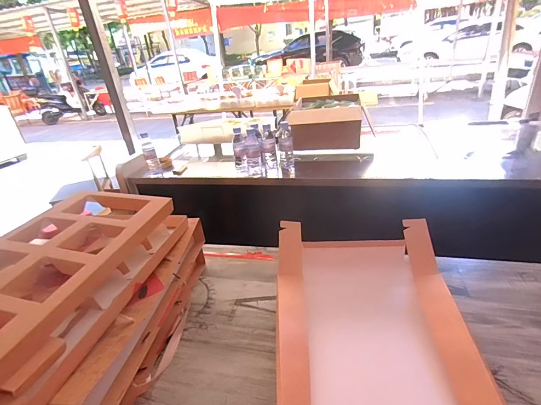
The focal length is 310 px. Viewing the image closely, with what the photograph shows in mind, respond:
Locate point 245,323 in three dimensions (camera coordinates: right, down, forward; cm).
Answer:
(-5.5, 26.8, 68.5)

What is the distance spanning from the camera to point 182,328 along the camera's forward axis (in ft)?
2.269

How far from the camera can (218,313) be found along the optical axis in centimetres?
72.0

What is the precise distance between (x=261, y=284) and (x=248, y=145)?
0.617 meters

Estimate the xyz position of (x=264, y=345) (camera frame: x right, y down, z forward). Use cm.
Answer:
(-1.3, 29.2, 62.8)

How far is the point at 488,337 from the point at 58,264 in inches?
31.42

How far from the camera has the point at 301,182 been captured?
1.244 m

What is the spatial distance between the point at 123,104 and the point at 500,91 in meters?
2.806

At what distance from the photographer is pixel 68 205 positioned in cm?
70.7

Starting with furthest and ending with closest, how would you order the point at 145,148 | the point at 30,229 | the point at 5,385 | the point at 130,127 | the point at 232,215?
the point at 130,127, the point at 232,215, the point at 145,148, the point at 30,229, the point at 5,385

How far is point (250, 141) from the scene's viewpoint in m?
1.220

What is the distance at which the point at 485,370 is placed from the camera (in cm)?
48.1

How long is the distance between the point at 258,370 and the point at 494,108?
8.531 feet

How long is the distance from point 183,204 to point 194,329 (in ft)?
3.893

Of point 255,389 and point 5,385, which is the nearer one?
point 5,385

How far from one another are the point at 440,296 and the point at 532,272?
27.8cm

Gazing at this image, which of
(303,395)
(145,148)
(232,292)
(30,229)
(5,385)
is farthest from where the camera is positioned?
(145,148)

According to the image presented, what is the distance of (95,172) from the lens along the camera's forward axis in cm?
256.9

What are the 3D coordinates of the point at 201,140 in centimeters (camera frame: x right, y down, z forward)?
(-37.9, -34.0, 170.2)

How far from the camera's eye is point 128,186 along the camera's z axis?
1.410 metres

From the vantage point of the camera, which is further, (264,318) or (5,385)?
(264,318)

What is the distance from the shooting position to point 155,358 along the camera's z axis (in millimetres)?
626

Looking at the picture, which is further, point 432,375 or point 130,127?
point 130,127
